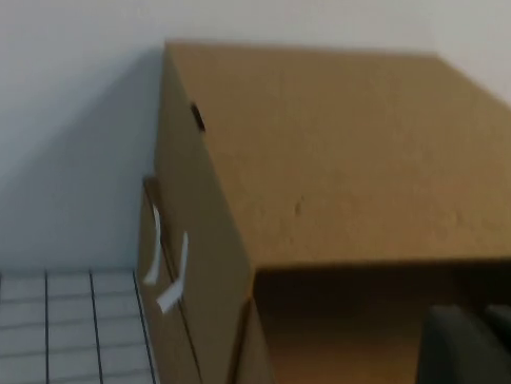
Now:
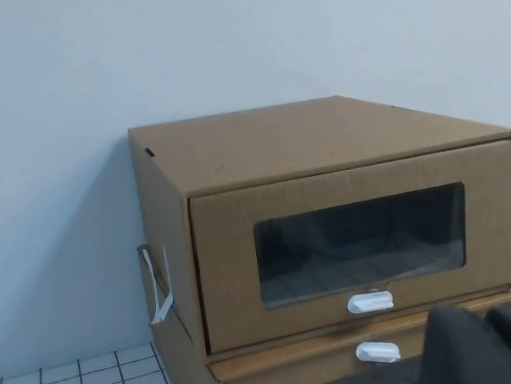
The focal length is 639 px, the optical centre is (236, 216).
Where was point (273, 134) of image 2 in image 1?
[360, 123]
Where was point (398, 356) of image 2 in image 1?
out of view
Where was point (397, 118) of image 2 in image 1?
out of view
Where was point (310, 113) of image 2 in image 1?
[404, 83]
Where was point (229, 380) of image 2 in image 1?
out of view
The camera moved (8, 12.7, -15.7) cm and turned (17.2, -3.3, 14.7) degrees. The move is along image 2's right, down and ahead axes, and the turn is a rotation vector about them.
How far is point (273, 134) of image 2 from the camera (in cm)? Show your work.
Same point in image 1: (360, 123)
Lens distortion: small
Without the rotation = (360, 123) rotated by (-17.2, 3.3, -14.7) degrees = (394, 281)
Shift in y = 281 − 134 = 147 px
Pixels from centre = 281 − 216 = 65 px
Depth = (focal length × move down − pixels from centre × move ahead) ÷ shift = (639 × 12.7 − 65 × (-15.7)) ÷ 147 = (8115.3 − (-1020.5)) ÷ 147 = 9135.8 ÷ 147 = 62.1 cm
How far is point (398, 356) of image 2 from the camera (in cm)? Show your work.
Same point in image 1: out of view, so can't triangulate
Depth by eye ≈ 50.5 cm
